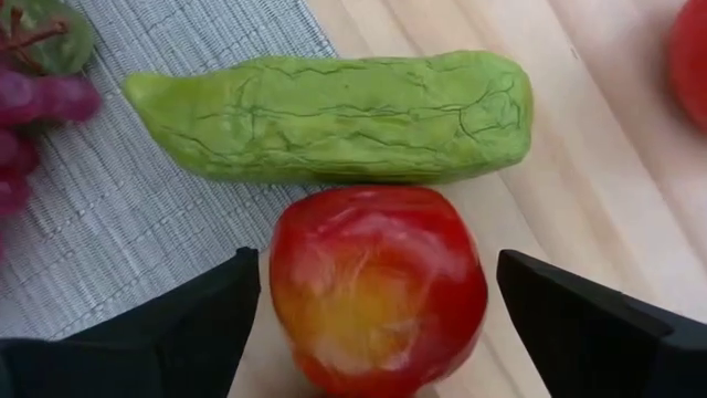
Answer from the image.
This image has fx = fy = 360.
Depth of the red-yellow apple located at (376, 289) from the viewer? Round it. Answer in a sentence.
The distance between the lens and the red-yellow apple located at (376, 289) is 9 cm.

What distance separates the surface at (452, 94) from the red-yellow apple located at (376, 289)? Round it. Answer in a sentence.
In the real scene, the surface at (452, 94) and the red-yellow apple located at (376, 289) are separated by 6 cm, point to point.

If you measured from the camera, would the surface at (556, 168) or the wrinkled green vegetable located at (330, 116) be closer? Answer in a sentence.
Of the surface at (556, 168) and the wrinkled green vegetable located at (330, 116), the lower depth value goes to the wrinkled green vegetable located at (330, 116).

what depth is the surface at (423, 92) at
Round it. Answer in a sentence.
Seen from the camera, the surface at (423, 92) lies at a depth of 10 cm.

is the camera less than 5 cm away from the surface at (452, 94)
no

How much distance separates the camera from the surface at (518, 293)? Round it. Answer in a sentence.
From the viewpoint of this photo, the surface at (518, 293) is 9 cm away.

